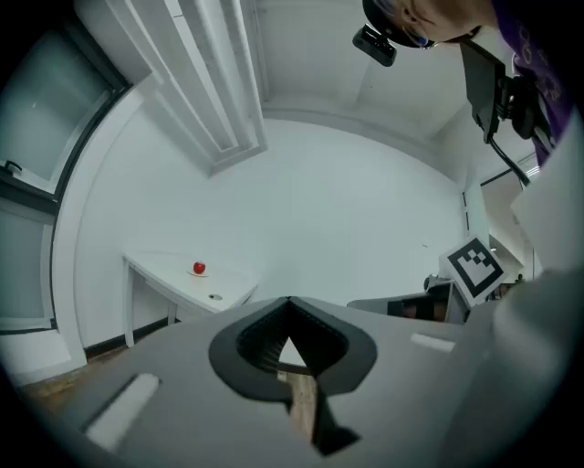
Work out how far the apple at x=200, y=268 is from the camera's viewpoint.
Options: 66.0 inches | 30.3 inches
30.3 inches
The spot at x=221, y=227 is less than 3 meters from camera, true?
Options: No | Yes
Yes
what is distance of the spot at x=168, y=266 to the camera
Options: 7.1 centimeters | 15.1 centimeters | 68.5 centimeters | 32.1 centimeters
68.5 centimeters
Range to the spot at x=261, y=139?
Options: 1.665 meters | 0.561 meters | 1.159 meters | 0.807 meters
1.159 meters
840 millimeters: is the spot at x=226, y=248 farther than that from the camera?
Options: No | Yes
Yes
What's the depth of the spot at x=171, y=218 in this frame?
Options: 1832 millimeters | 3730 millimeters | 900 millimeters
900 millimeters
